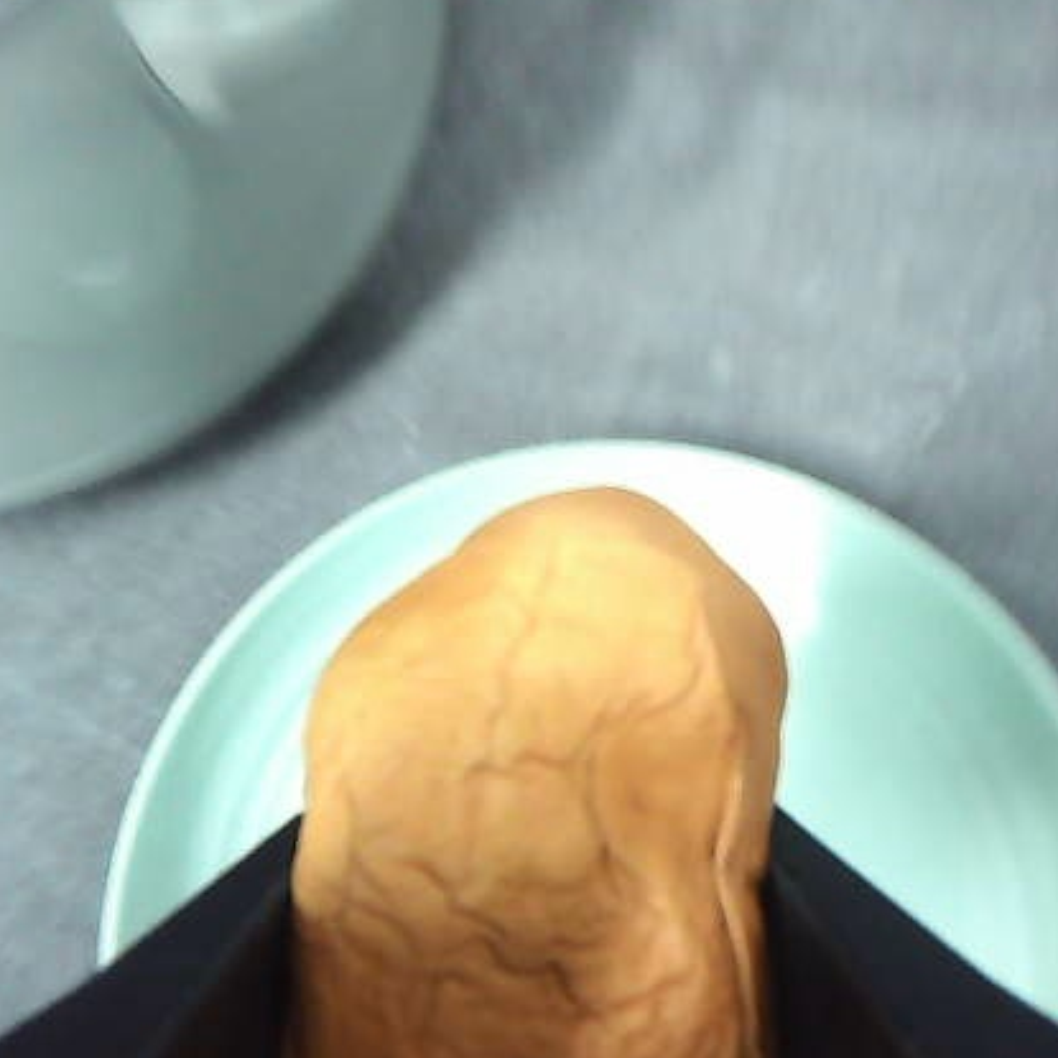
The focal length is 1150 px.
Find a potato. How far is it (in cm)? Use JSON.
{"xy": [531, 990], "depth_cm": 9.0}
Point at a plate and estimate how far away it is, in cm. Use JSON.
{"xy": [944, 760], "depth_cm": 23.7}
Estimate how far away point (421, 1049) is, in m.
0.090
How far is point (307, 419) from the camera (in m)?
0.296
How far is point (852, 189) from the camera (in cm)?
28.7
